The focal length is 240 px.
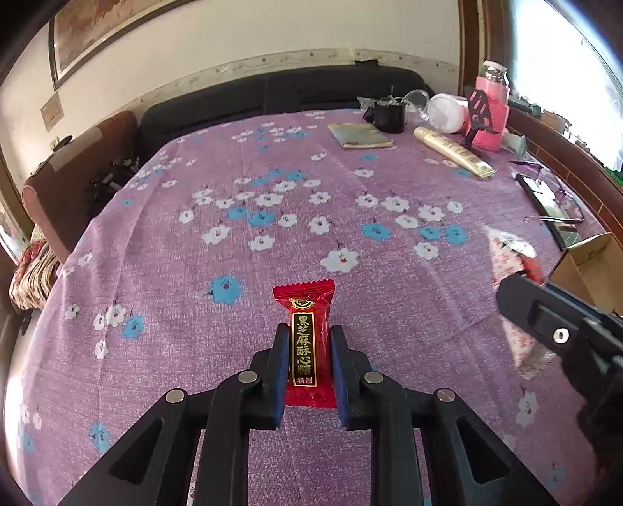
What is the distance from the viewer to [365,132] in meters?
0.34

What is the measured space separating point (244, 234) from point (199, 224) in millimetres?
56

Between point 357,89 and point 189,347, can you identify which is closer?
point 189,347

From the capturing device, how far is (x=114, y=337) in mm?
138

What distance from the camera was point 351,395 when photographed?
7.2cm

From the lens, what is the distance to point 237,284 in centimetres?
16.6

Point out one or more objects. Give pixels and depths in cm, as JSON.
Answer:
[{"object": "purple flowered tablecloth", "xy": [233, 233], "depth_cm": 20.3}, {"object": "red candy packet", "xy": [306, 311], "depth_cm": 11.9}]

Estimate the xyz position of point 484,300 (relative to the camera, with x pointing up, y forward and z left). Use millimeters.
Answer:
(-23, 137, -128)

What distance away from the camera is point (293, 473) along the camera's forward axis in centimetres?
8.6

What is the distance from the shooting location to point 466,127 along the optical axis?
333 millimetres

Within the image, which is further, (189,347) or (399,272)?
(399,272)

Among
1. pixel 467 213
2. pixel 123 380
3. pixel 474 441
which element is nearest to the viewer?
pixel 474 441

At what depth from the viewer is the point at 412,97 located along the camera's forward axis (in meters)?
0.34

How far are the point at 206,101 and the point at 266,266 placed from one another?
139.8 centimetres

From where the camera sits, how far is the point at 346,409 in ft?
0.23

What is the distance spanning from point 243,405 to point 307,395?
44 mm

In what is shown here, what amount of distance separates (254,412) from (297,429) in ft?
0.17

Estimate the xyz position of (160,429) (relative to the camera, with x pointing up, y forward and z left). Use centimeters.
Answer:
(-4.9, 5.0, 4.5)
